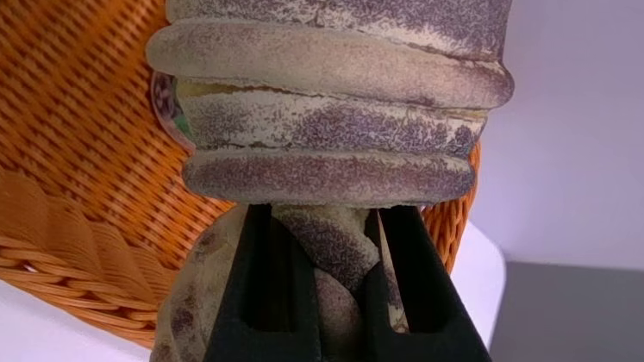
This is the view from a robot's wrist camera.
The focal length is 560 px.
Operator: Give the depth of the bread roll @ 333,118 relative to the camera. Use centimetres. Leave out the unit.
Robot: 8.2
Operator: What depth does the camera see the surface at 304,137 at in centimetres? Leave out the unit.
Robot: 8.3
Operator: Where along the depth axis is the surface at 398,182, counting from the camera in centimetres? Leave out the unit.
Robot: 8.6
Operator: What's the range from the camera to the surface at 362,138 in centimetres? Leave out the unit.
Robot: 8.3
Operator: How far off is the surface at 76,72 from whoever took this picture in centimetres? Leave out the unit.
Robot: 26.1
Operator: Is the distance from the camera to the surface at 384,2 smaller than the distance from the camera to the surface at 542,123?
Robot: yes
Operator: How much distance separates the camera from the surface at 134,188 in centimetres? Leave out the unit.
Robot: 27.9
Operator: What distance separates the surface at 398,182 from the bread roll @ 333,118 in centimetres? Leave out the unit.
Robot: 1.4
